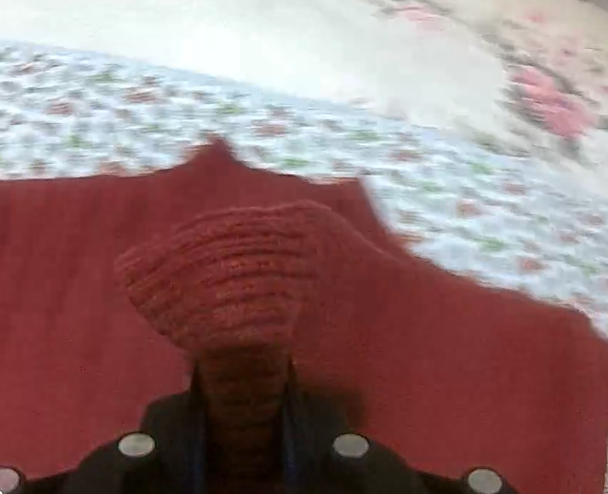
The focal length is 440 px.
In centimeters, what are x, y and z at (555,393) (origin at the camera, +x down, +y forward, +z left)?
(9.3, 24.2, -16.8)

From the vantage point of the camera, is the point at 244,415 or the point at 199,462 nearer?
the point at 199,462

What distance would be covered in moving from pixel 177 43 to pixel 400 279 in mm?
255

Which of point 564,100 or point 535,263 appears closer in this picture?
point 535,263

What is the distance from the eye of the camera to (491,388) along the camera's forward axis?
0.238 meters

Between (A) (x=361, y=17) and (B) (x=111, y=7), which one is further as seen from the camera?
(A) (x=361, y=17)

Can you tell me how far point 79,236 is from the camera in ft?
0.726

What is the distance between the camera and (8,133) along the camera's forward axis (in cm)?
24.0

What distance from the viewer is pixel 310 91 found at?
32.5 centimetres

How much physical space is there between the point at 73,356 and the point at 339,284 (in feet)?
0.491

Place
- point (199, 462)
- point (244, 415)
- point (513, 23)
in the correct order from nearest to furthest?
1. point (199, 462)
2. point (244, 415)
3. point (513, 23)

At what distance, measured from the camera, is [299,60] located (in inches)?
13.60

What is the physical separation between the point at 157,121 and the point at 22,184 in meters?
0.103

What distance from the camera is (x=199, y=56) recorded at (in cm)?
32.2

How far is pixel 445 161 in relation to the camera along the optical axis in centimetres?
31.4

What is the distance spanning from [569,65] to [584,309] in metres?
0.424

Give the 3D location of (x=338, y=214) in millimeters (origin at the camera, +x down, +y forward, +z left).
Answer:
(-20, 267, -21)

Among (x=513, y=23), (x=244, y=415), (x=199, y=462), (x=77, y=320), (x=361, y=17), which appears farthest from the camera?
(x=513, y=23)

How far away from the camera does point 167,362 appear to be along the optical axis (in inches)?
8.33

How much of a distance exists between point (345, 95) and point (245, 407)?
28.6 centimetres

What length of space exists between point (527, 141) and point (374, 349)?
0.902 ft

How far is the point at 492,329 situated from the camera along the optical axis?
0.253 metres

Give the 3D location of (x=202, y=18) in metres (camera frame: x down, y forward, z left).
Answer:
(-0.207, 0.350, 0.086)
